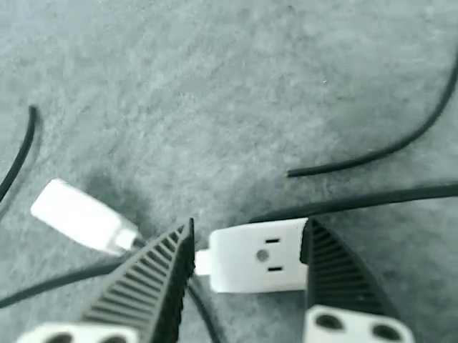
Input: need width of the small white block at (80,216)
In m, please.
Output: 0.023 m.
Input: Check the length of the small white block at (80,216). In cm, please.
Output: 5.7 cm.
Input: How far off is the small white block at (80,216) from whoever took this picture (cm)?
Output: 16.2 cm.
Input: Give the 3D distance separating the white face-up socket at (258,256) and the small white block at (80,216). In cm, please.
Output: 9.1 cm.
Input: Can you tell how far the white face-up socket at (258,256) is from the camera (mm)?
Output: 141 mm.
